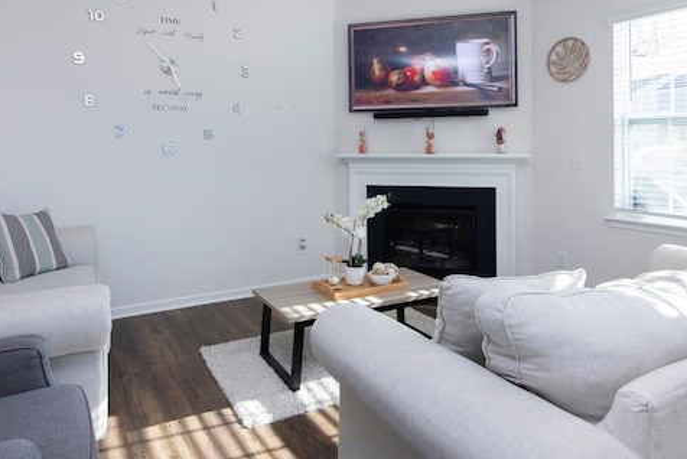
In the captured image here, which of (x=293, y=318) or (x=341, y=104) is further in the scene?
(x=341, y=104)

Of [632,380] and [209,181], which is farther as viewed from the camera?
[209,181]

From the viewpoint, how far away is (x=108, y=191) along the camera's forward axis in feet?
13.1

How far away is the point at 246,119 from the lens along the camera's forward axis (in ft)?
15.0

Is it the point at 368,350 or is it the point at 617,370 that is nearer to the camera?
the point at 617,370

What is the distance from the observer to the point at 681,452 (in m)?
1.04

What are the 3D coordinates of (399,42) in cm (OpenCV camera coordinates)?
(48, -162, 485)

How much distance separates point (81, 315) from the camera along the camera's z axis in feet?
6.42

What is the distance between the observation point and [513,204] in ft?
15.5

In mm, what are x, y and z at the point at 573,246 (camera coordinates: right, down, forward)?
(1843, 139, 4460)

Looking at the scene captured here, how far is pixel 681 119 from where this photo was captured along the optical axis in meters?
3.80

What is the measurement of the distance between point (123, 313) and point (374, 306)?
7.27ft

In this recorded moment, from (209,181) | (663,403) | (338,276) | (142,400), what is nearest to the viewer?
(663,403)

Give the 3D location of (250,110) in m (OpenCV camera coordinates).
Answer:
(-0.78, -0.99, 4.58)

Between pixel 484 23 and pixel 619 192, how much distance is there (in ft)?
5.83

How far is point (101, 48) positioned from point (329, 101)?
76.9 inches

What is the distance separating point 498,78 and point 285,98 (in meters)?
1.81

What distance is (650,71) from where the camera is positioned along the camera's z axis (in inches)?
156

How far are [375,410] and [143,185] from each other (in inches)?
131

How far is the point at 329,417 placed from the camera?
2483 millimetres

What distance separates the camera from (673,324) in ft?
4.03

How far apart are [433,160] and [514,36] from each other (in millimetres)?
1184

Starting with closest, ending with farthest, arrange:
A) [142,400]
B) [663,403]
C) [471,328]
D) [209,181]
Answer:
[663,403], [471,328], [142,400], [209,181]
